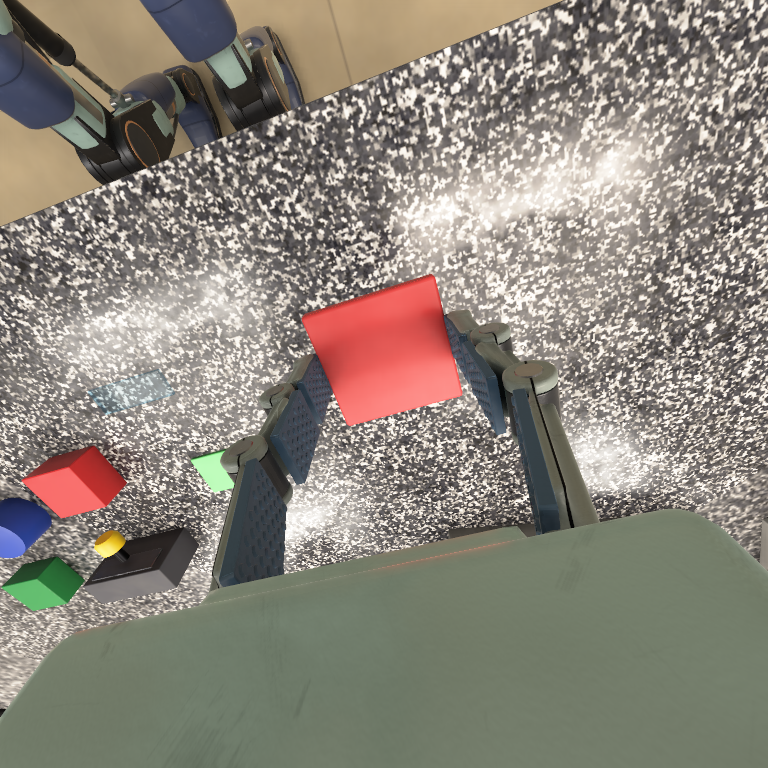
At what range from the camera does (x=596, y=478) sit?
558mm

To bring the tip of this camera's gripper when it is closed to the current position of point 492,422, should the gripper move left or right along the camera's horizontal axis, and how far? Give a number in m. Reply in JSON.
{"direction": "right", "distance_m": 0.038}

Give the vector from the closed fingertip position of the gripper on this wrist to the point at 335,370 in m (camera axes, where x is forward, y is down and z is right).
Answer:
(0.018, -0.001, -0.027)

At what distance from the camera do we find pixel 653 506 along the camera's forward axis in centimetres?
58.9

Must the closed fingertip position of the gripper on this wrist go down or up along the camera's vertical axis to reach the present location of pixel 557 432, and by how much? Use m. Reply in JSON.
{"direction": "down", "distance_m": 0.020}

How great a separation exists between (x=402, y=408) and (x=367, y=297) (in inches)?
2.62

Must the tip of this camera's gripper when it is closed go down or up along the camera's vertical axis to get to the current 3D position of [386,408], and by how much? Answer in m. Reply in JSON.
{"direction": "down", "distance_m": 0.021}

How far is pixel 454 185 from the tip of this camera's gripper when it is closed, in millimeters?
289

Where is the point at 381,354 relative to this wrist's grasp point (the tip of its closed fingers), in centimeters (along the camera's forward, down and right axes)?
(1.4, -0.9, -0.2)

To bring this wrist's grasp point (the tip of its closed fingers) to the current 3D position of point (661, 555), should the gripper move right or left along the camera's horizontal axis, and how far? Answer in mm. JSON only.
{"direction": "right", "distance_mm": 29}

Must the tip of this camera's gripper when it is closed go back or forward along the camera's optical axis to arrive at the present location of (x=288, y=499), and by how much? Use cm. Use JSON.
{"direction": "back", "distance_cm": 4.3}

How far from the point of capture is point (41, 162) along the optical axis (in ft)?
3.309

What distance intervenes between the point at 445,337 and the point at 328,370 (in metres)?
0.065

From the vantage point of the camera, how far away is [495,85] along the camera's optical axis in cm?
32.7

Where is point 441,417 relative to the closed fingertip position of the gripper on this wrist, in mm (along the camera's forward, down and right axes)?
(331, 55, 82)

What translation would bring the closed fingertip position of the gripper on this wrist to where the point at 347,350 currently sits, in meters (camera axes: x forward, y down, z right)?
(0.013, -0.011, -0.020)

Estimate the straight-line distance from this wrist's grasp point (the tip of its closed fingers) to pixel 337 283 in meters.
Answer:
0.272

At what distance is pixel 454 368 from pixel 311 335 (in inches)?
3.07

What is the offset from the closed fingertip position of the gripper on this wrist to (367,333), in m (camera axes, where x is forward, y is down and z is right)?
(0.009, -0.019, -0.009)

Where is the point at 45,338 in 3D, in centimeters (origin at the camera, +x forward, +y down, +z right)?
(44.0, -5.8, -42.8)
